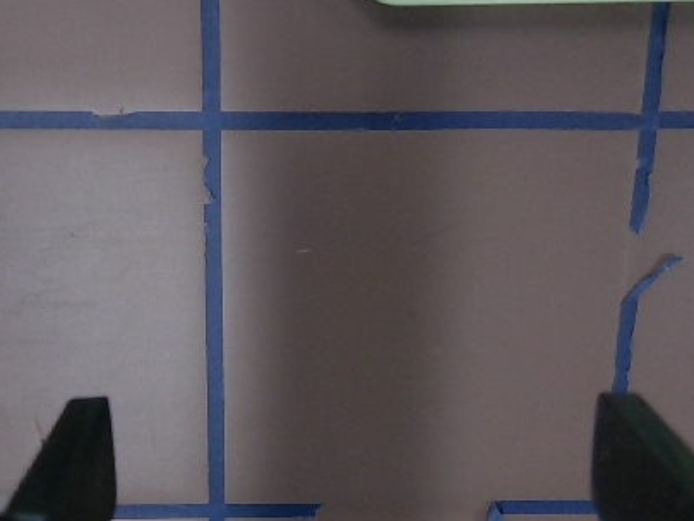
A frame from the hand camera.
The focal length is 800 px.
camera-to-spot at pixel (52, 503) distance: 10.9 cm
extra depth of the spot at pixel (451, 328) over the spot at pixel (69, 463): 35.3 cm
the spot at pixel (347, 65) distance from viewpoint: 42.3 cm
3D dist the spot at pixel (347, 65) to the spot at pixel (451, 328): 16.2 cm
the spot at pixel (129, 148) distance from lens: 42.3 cm
